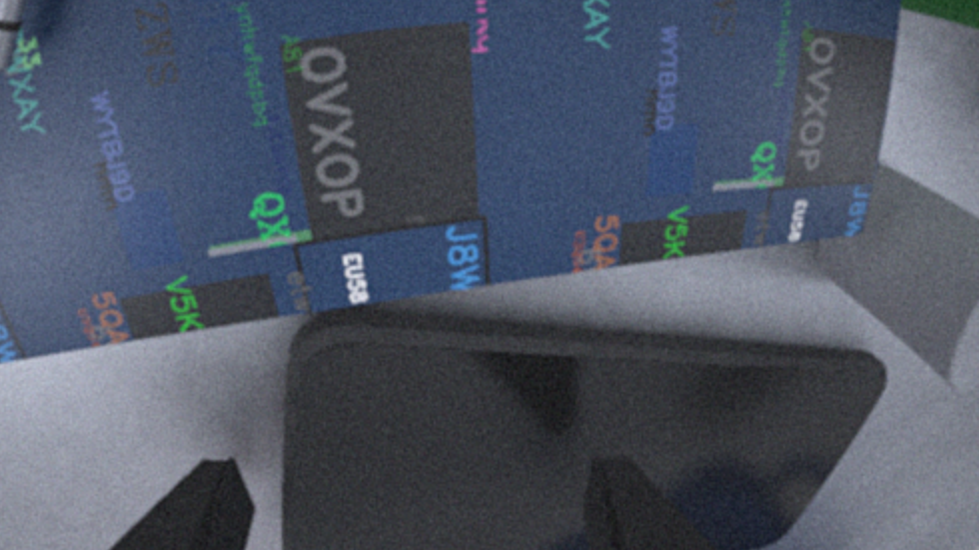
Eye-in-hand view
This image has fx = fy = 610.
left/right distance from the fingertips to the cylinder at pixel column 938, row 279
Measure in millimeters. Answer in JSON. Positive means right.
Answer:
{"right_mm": 90}
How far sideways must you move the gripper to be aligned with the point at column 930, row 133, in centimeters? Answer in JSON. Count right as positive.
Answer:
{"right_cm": 11.3}
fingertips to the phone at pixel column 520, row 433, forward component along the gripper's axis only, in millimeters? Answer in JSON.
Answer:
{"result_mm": 8}
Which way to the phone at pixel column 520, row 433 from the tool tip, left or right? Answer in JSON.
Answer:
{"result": "right"}
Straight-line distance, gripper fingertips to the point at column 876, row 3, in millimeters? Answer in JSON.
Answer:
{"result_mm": 108}
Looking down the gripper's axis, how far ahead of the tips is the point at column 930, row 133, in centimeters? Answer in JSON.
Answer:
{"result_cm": 3.8}
